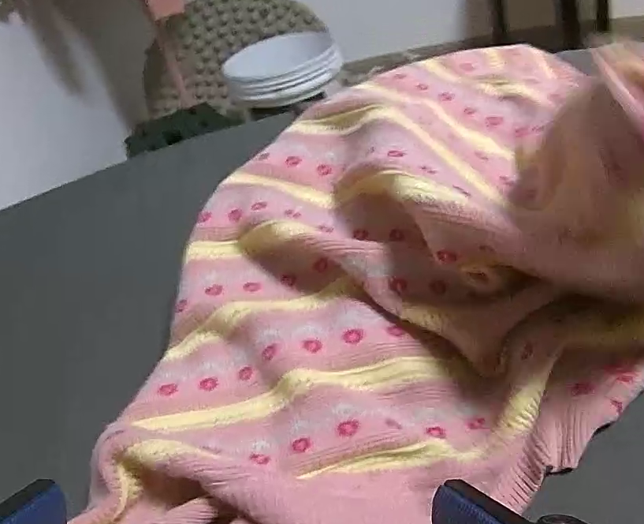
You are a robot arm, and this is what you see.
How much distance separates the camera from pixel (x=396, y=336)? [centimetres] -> 28.2
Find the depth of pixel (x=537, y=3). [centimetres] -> 139.7
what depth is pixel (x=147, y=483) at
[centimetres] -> 23.9
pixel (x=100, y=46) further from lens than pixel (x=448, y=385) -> Yes.
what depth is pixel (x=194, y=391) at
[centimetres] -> 28.3
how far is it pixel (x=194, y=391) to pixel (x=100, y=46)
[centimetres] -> 129.4
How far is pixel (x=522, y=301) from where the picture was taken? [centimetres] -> 27.6
